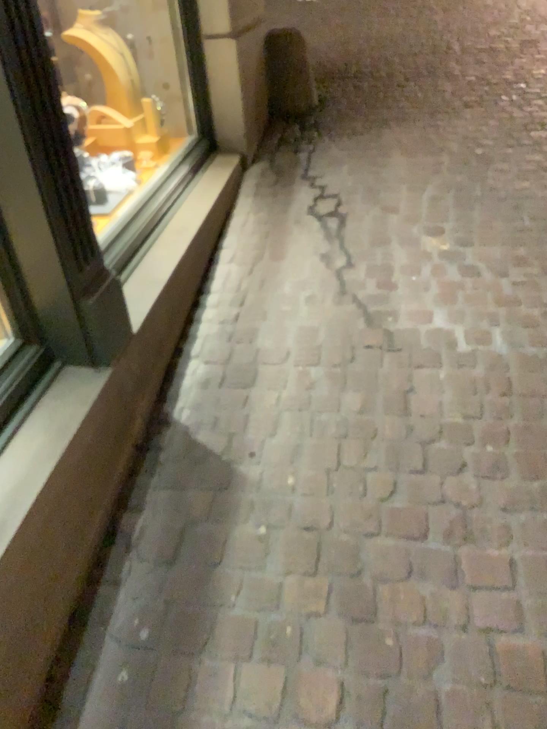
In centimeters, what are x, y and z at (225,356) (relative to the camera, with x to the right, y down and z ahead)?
(-15, 0, 201)

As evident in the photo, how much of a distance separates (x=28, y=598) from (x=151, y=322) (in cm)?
88

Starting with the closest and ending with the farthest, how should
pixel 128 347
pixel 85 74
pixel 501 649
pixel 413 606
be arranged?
pixel 501 649, pixel 413 606, pixel 128 347, pixel 85 74

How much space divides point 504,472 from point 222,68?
2.36 meters

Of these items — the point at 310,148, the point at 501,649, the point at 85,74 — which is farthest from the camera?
the point at 310,148

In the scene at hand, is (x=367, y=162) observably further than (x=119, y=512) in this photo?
Yes

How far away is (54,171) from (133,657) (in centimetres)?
105

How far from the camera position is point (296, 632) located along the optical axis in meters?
1.26

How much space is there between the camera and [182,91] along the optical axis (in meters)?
2.98

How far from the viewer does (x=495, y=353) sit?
190cm

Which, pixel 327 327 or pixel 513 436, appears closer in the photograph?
pixel 513 436

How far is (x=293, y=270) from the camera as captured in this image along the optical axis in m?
2.39

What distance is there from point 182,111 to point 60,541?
7.68 ft

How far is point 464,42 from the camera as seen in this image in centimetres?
475

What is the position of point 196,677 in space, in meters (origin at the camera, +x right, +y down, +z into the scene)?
(-0.15, 0.63, 1.21)

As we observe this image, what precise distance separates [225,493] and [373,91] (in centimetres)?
332

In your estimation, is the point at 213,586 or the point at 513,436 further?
the point at 513,436

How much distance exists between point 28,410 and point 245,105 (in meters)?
2.19

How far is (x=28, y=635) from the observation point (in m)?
1.20

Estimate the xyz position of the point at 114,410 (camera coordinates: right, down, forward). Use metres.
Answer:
(-0.41, 0.14, 1.58)

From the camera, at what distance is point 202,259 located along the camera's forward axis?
2463mm

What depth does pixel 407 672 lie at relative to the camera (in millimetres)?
1185

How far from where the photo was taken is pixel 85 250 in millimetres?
1521
